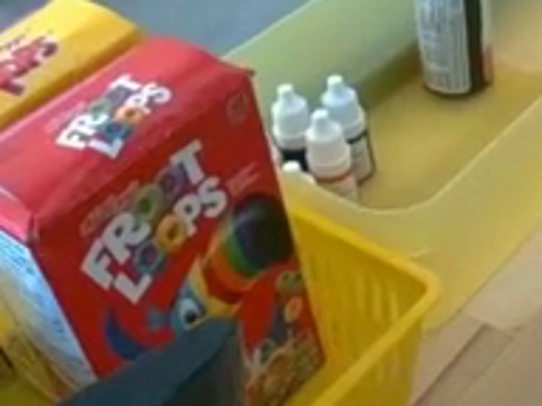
d(pixel (534, 46), pixel (204, 57)) (cm): 22.4
pixel (71, 257) observed depth (cm): 22.6
pixel (286, 54) observed depth (cm): 38.9
viewer distance to pixel (337, 105) (cm): 37.3
distance between pixel (337, 105) and pixel (351, 1) (cm): 6.0
measured depth of pixel (416, 181) (cm): 38.8
more distant of pixel (204, 57) / pixel (351, 1): pixel (351, 1)
